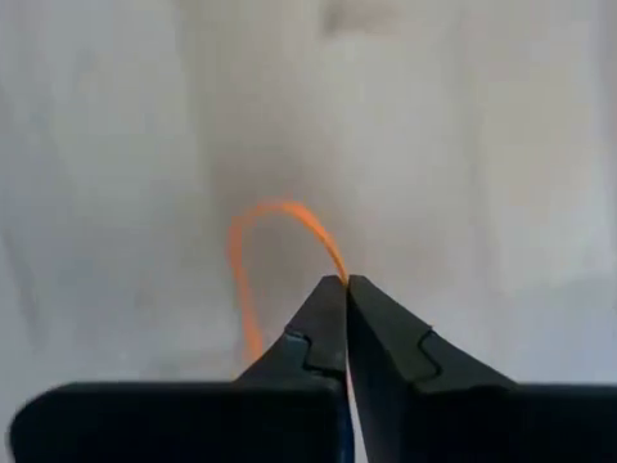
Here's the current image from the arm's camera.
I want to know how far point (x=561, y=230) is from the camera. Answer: 15.4 cm
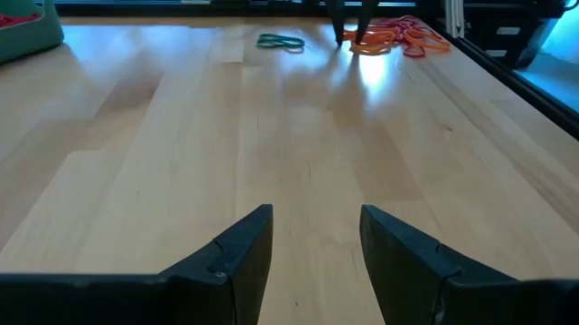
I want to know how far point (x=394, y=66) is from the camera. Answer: 38.2 cm
